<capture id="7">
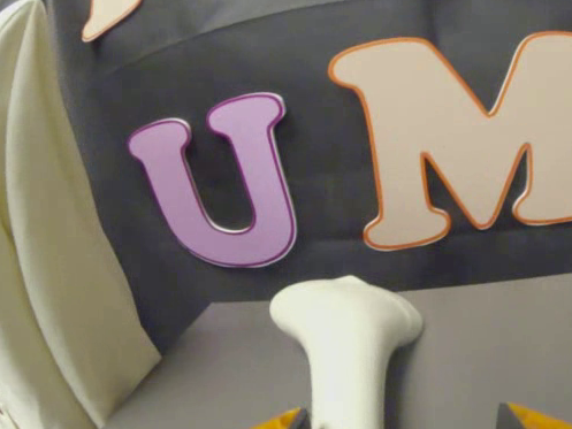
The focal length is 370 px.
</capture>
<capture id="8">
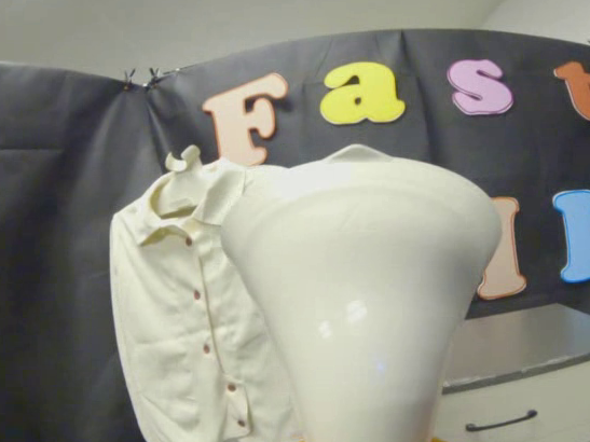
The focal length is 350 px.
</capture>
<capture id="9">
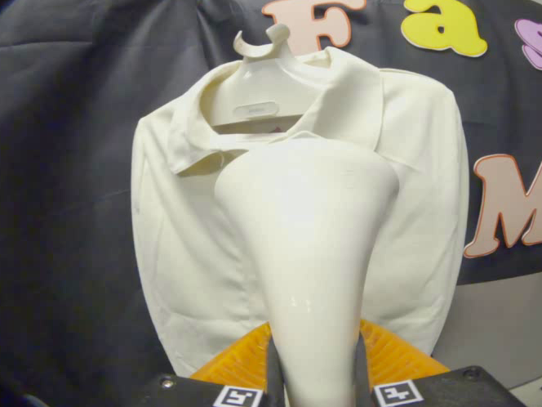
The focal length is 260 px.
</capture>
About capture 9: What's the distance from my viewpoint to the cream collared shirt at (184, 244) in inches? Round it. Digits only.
11

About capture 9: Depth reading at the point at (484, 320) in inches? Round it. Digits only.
11

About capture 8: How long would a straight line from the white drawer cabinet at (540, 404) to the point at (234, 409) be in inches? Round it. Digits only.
19

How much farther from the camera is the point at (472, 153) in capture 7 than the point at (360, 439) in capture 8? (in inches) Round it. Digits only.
13

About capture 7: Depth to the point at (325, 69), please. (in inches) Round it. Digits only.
17

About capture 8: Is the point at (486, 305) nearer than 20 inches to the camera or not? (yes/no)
No

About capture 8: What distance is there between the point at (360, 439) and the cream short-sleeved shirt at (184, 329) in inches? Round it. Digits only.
21

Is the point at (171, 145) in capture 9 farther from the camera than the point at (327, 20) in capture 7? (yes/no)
No

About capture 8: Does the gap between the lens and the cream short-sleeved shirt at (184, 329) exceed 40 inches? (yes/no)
No

